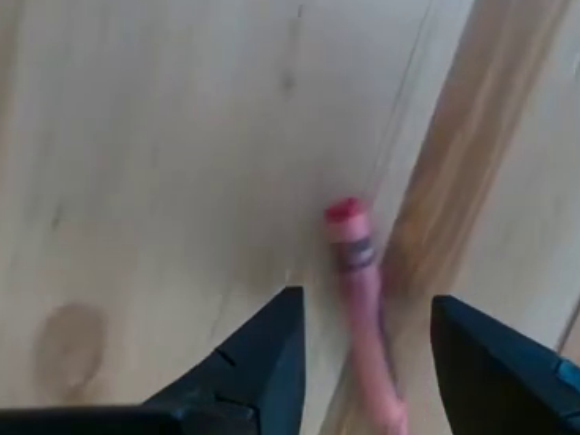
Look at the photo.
In the actual world, the point at x=342, y=345 is how far from the point at x=495, y=295? No need to be exact. 4 cm
What is the Euclidean distance between the point at x=576, y=314 and the point at x=26, y=59? No need to be exact. 13 cm
Range to the point at x=26, y=59? No need to be exact. 11 cm
